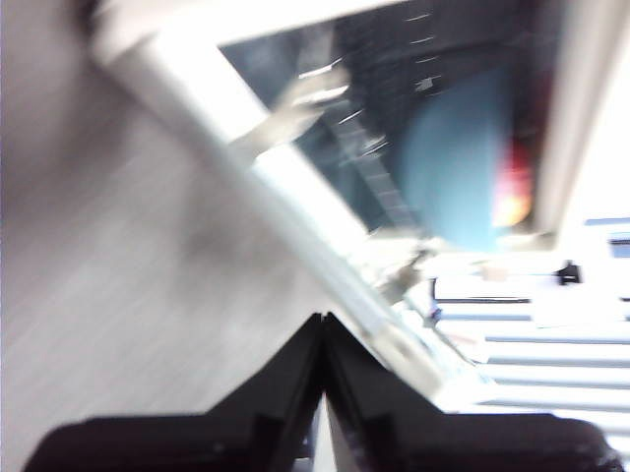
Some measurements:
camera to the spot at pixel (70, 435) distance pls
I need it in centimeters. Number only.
5.5

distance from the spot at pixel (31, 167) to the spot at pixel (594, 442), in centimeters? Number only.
18.3

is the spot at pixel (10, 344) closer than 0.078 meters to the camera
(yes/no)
no

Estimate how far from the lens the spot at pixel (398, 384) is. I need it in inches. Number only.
3.5

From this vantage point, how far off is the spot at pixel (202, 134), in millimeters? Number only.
179

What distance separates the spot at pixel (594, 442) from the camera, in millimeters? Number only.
52

